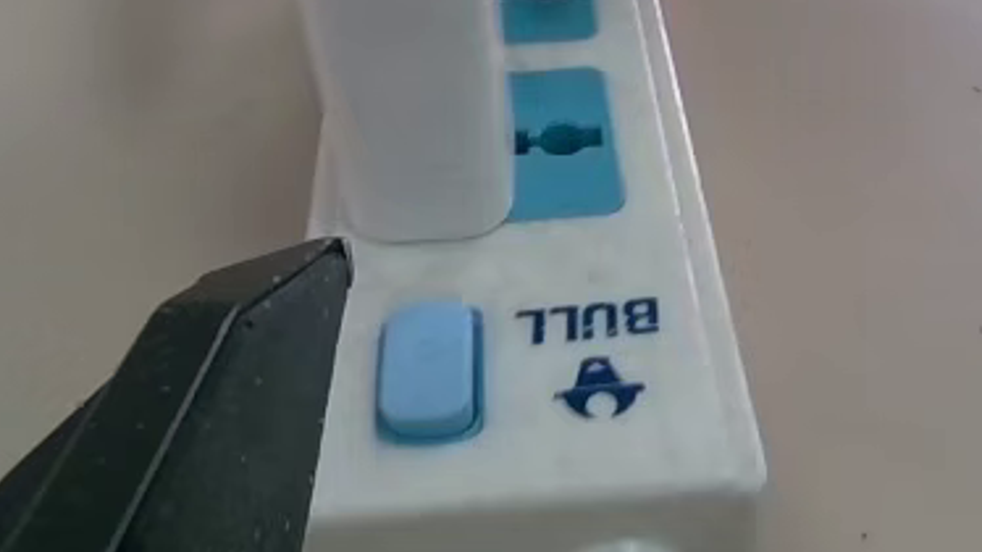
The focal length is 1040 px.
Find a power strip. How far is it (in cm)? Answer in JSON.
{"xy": [536, 353], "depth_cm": 13.3}
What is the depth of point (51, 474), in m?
0.06
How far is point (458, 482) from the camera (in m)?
0.12
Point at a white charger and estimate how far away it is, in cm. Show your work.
Location: (400, 14)
Endpoints: (308, 32), (499, 16)
Size in pixels = √((499 − 308)² + (32 − 16)²) = 192 px
Real size ≈ 2.3 cm
Depth = focal length × real size / size in pixels = 1040 × 2.3 / 192 = 12.5 cm
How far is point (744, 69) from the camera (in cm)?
23.1
